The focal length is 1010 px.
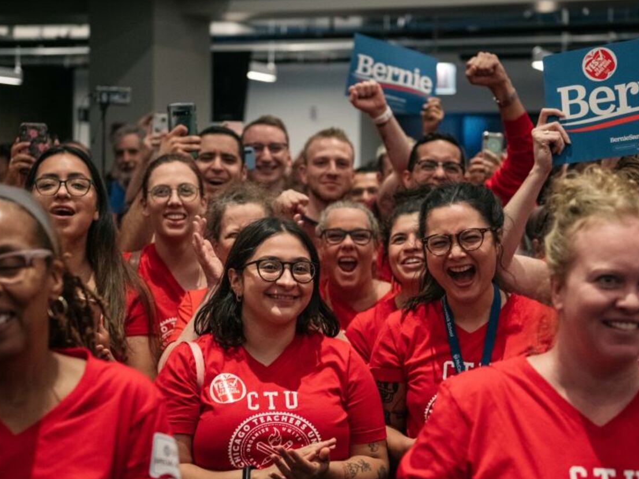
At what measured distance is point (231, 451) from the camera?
2.91 m

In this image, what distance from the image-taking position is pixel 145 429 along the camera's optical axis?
207 cm

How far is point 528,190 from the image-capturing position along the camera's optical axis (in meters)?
3.24

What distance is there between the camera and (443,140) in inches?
196

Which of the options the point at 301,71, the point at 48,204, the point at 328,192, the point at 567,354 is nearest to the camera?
the point at 567,354

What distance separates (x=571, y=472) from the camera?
203 centimetres

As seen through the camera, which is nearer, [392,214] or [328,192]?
[392,214]

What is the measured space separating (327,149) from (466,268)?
2477mm

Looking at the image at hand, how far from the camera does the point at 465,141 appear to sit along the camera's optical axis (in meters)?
19.1

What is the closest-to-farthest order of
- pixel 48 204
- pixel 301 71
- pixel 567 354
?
pixel 567 354, pixel 48 204, pixel 301 71

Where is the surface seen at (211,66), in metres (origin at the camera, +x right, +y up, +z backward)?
(-1.48, 2.38, -13.98)

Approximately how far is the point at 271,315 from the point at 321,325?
234 millimetres

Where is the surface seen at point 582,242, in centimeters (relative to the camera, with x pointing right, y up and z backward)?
(55, -1, -211)

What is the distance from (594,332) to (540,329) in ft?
2.00

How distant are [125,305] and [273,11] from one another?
834 cm

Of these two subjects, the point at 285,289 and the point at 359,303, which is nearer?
the point at 285,289

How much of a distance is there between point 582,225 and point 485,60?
1828 mm

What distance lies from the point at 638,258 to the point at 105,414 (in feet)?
3.66

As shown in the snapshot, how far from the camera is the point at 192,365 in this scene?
3.03 metres

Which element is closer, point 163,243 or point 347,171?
point 163,243

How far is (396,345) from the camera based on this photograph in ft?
10.5

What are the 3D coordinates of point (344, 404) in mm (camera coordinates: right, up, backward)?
(74, -493, -3021)

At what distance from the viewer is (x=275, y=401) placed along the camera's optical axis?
295cm
